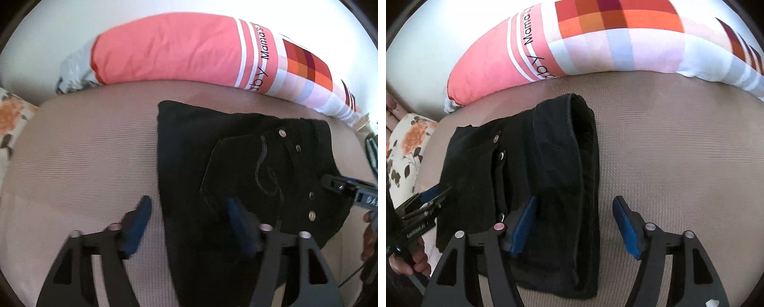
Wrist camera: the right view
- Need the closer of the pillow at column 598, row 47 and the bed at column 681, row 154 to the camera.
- Of the pillow at column 598, row 47 and the bed at column 681, row 154, the shallower in depth is the bed.
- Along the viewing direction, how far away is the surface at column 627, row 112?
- By my estimate, the surface at column 627, row 112 is 16.5 centimeters from the camera.
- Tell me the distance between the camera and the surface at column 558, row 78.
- Measured from the camera, the surface at column 558, row 78 is 23.4 centimeters away.
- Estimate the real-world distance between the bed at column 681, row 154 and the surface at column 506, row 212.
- The distance from the bed at column 681, row 154 to the surface at column 506, row 212 is 18.4 centimeters.
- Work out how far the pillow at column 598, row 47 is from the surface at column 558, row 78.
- In the real scene, the pillow at column 598, row 47 and the surface at column 558, row 78 are separated by 10.3 centimeters, point to point.
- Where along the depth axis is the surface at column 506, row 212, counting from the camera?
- From the lens, the surface at column 506, row 212 is about 11.6 centimeters away.
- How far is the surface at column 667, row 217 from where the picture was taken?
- Along the camera's viewing axis, the surface at column 667, row 217 is 10.5 centimeters out.
